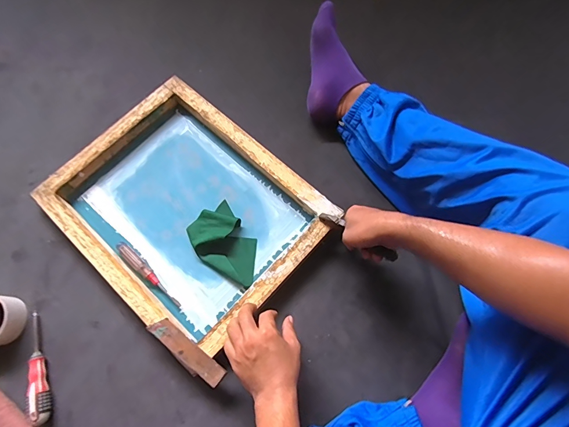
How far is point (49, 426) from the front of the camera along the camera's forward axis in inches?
22.62

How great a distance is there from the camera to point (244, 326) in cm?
52.5

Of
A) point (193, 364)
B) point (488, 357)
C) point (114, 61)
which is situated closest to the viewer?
point (488, 357)

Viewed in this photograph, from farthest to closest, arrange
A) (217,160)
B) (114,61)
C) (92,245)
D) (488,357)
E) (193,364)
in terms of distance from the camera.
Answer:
(114,61) > (217,160) > (92,245) > (193,364) > (488,357)

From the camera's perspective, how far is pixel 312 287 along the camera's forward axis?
626mm

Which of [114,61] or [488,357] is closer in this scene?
[488,357]

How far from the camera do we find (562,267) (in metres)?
0.345

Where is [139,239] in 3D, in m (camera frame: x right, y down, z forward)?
(-0.278, 0.050, 0.675)

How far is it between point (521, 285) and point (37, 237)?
2.604ft

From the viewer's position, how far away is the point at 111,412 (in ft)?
1.912

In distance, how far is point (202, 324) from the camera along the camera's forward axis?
0.625m

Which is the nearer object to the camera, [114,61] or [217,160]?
[217,160]

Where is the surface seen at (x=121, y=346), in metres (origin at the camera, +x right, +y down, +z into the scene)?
(-0.285, 0.233, 0.616)

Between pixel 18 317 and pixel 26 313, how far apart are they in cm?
1.4

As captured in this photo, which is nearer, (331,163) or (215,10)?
(331,163)

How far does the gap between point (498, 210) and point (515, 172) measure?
0.056 metres

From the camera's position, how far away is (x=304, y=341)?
60.5cm

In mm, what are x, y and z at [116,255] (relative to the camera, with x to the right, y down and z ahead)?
(-309, 77, 647)

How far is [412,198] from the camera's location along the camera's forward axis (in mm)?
638

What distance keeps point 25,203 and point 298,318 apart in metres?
0.585

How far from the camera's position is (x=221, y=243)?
2.185 feet

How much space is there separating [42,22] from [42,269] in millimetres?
580

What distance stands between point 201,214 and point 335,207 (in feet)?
0.844
